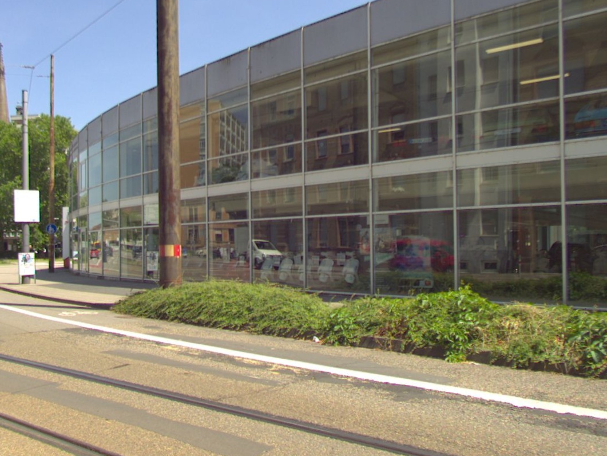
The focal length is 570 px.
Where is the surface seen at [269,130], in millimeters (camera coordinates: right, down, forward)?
(-1390, -3790, 23046)

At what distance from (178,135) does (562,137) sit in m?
15.3

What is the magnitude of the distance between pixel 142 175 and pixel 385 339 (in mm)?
14801

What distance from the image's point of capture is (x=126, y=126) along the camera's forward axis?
22.0 metres

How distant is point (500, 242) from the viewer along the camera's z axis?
26214 mm

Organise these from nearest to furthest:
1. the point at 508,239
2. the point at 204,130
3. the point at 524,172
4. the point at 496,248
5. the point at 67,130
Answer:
the point at 524,172 → the point at 204,130 → the point at 496,248 → the point at 508,239 → the point at 67,130

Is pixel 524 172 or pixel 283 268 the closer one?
pixel 524 172

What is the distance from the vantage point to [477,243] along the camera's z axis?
75.4ft

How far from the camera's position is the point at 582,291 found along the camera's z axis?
1170 cm

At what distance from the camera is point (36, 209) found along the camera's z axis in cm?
2209

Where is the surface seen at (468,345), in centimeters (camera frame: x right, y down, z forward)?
(208, 148, 783)

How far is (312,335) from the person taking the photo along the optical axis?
360 inches

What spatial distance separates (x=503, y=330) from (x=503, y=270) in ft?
41.9

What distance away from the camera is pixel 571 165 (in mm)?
12466

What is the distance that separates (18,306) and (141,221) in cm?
665

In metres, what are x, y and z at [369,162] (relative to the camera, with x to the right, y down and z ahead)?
(1.67, -1.65, 15.52)

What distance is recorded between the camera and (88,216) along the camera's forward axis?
25423mm

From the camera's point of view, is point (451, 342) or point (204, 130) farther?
point (204, 130)

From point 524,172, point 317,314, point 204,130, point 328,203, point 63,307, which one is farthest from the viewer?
point 204,130

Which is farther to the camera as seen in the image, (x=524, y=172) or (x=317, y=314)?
(x=524, y=172)

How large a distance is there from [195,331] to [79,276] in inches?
751

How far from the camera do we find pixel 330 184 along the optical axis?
15.0 metres

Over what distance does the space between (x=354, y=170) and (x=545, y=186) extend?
4.07 metres
